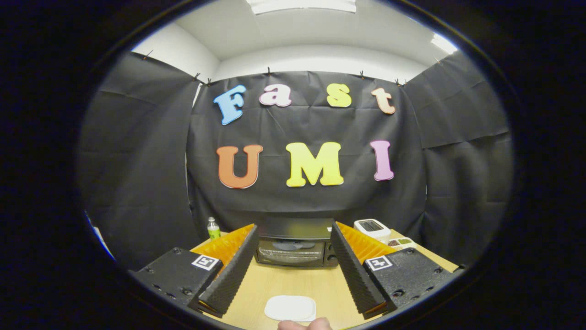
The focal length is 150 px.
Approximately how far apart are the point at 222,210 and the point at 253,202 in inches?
8.85

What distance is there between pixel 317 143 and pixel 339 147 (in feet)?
0.488

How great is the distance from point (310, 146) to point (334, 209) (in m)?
0.463

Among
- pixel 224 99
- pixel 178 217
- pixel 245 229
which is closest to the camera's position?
pixel 245 229

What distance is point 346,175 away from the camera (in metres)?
0.889

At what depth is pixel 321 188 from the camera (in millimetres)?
877

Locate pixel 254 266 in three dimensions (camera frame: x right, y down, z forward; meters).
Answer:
(-0.179, 0.461, 0.491)

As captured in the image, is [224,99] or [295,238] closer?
[295,238]

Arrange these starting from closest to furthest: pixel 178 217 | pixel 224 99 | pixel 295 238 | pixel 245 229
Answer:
pixel 245 229
pixel 295 238
pixel 178 217
pixel 224 99

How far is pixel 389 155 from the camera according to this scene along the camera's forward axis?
88.5cm

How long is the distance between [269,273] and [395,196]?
92.8cm

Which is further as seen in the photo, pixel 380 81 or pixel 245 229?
pixel 380 81

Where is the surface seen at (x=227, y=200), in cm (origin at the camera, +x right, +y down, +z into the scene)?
(-43.0, 20.9, 85.0)

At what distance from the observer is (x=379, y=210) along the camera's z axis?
85.4 cm

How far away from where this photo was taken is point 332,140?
3.077 feet

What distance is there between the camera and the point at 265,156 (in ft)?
2.985

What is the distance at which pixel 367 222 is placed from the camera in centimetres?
61.7

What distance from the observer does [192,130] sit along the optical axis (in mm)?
863

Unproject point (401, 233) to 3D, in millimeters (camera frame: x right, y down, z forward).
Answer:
(777, 526, 817)

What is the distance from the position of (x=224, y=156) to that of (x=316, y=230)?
755 millimetres

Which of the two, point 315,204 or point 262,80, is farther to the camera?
point 262,80

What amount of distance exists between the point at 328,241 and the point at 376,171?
2.116ft

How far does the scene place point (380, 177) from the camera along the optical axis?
864 mm
